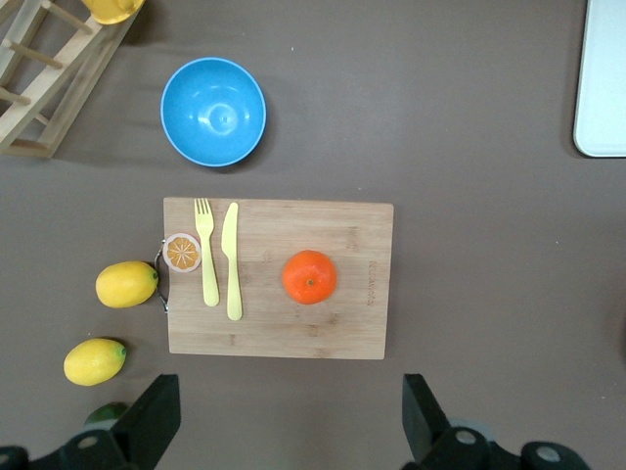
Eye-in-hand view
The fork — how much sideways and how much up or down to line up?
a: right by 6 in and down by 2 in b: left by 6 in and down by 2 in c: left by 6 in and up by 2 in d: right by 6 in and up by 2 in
c
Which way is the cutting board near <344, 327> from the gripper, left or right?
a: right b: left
a
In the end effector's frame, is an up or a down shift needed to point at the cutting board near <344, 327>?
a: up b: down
b
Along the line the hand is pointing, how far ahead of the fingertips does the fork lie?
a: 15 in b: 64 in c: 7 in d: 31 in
a
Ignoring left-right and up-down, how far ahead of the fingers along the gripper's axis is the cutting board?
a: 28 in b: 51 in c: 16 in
c
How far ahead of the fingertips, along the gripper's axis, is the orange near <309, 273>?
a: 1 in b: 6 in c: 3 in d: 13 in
d
